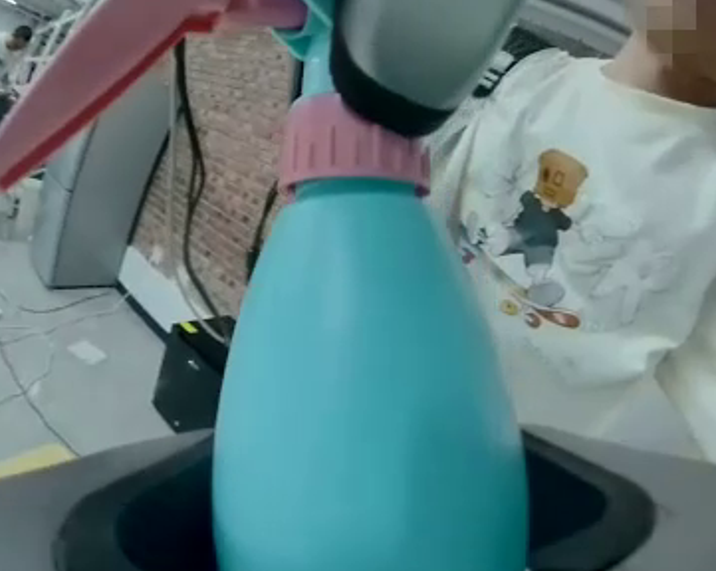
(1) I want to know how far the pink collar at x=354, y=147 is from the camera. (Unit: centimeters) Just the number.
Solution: 7.0
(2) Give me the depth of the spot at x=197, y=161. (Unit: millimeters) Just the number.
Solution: 1759
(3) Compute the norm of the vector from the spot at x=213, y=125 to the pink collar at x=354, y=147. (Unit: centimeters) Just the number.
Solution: 215.7
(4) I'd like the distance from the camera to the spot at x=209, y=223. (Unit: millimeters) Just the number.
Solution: 1734
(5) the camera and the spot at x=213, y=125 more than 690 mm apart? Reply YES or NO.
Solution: YES
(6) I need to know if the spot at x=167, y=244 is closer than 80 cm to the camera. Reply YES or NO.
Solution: NO
